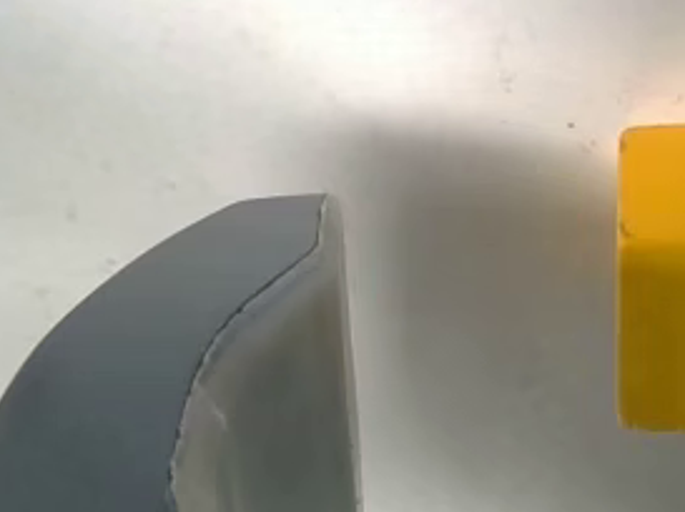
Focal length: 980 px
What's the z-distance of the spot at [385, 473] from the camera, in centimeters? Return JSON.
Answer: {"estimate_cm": 25.3}
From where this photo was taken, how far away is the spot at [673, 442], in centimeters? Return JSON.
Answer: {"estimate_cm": 22.6}
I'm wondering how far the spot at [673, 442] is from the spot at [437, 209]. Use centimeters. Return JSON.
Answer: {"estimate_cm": 8.1}
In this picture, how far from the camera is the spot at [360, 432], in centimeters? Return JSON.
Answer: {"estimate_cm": 24.7}
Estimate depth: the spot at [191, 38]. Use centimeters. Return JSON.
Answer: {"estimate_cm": 19.7}
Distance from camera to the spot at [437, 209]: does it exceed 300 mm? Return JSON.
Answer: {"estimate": false}
